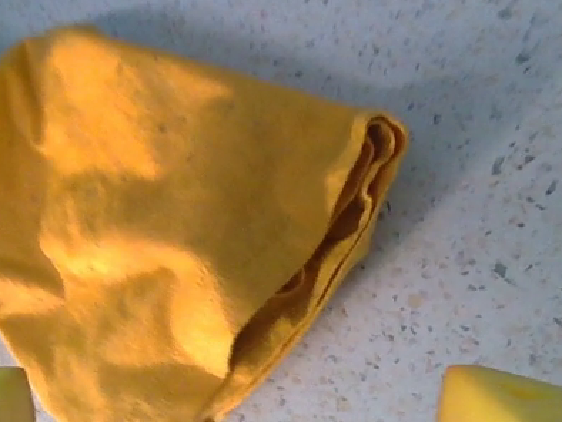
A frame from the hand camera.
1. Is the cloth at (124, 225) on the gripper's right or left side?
left
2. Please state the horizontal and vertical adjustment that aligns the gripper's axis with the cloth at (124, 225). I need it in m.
left 0.039, down 0.030
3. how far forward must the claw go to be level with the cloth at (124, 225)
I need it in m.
0.108
